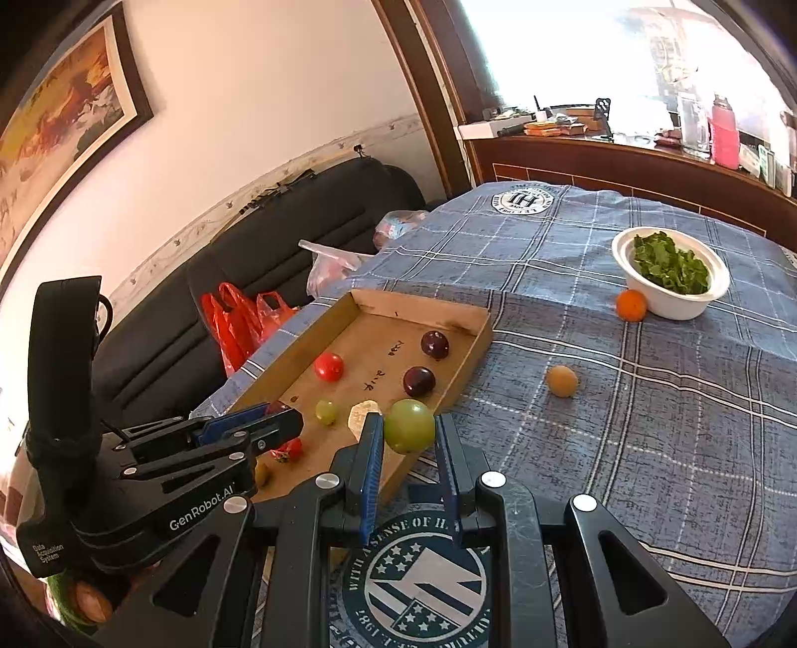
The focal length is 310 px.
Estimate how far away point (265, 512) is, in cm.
6.6
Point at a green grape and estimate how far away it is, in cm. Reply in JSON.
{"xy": [408, 421], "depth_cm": 11.6}
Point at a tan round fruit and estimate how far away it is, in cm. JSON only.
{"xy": [563, 381], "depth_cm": 22.5}
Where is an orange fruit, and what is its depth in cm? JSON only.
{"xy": [632, 304], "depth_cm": 24.2}
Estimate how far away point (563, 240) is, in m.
0.402
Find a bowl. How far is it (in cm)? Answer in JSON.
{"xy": [668, 304], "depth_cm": 21.8}
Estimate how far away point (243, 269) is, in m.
1.038
